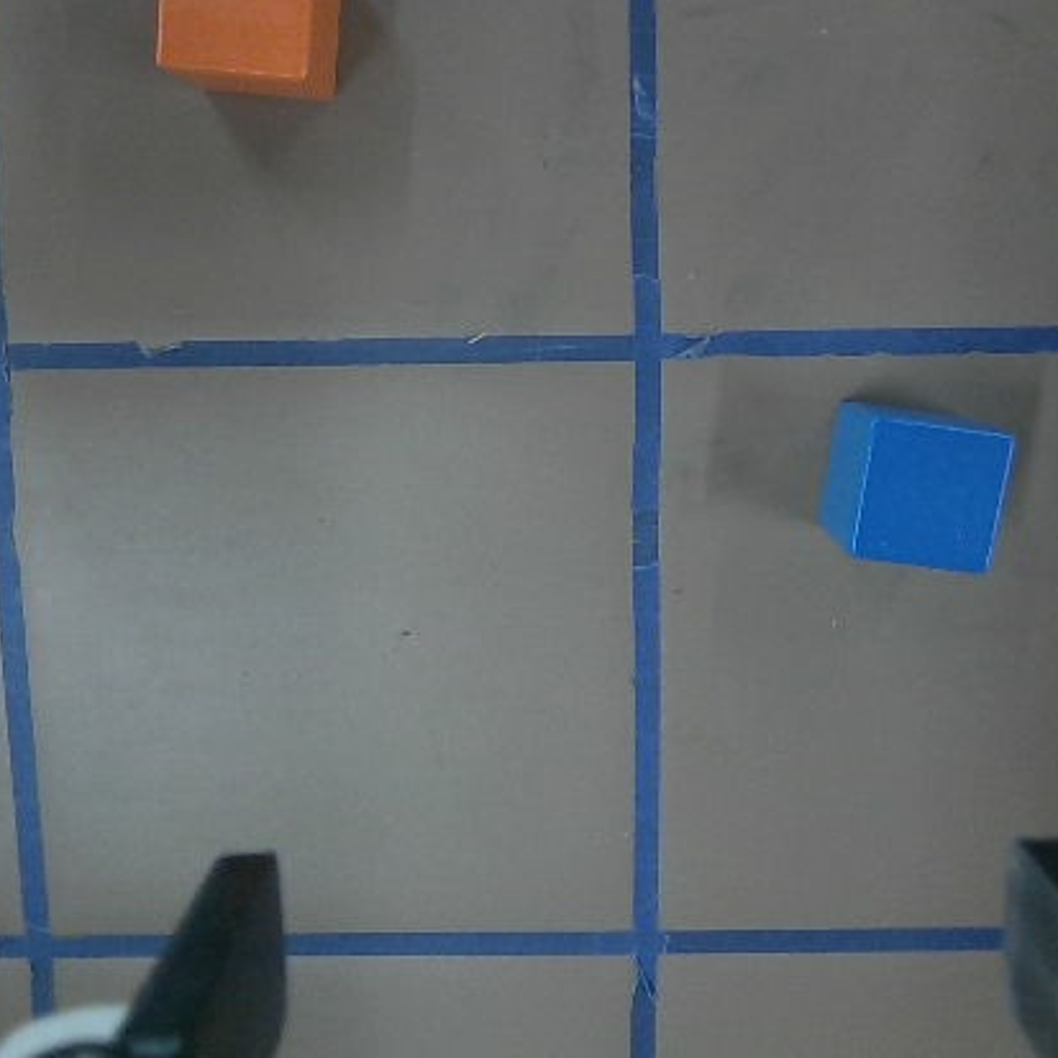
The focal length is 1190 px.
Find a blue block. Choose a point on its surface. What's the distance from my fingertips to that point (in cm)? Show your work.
Where the fingertips would meet: pixel (635, 872), depth ≈ 16.0 cm
Blue block: pixel (915, 480), depth ≈ 39.7 cm
Forward = object depth - fingertip depth = 39.7 - 16.0 = 23.7 cm
Right of the fingertips ≈ 11.1 cm
Down from the fingertips ≈ -4.5 cm
Total distance = √(forward² + right² + down²) = √(23.7² + 11.1² + (-4.5)²) = 26.6 cm
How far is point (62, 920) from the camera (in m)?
0.479
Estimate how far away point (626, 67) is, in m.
0.429
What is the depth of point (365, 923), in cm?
47.7
